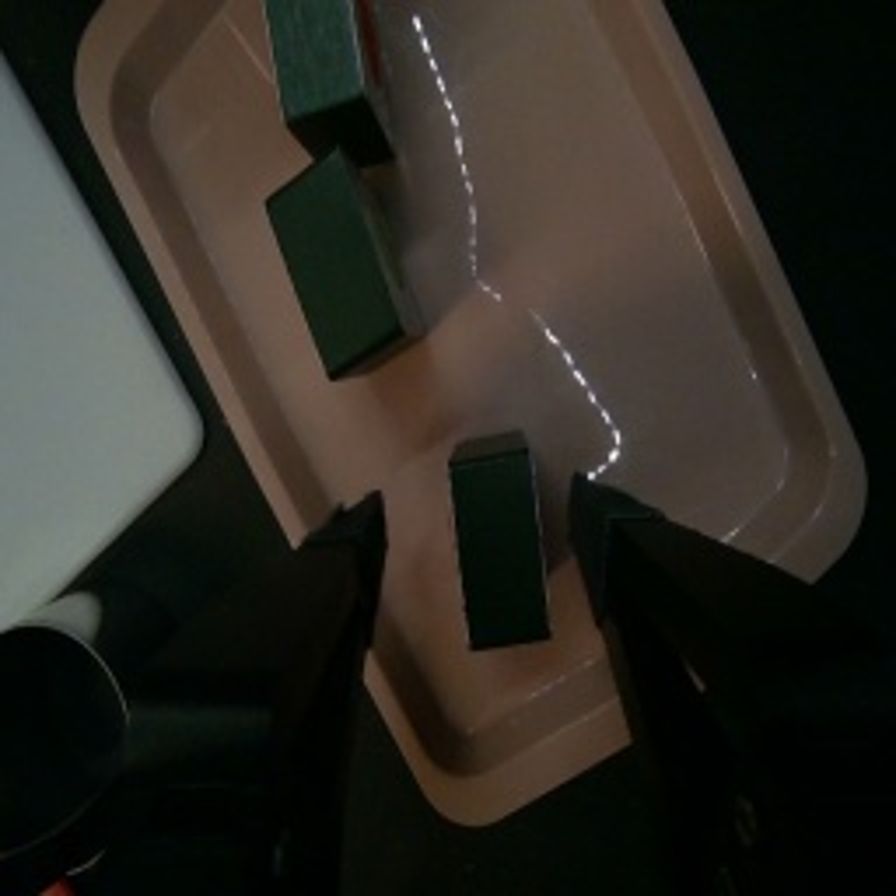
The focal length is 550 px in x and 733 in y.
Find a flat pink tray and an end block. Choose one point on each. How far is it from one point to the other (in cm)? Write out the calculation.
Flat pink tray: at (701, 281), depth ≈ 15.9 cm
End block: at (498, 579), depth ≈ 12.9 cm
Gap in the image plane ≈ 8.6 cm
Depth gap = 15.9 − 12.9 = 3.0 cm
Total distance = √(gap in the image plane² + depth gap²) = √(8.6² + 3.0²) = 9.1 cm
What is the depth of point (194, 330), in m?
0.162
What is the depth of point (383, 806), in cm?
17.7
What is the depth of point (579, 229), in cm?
16.0
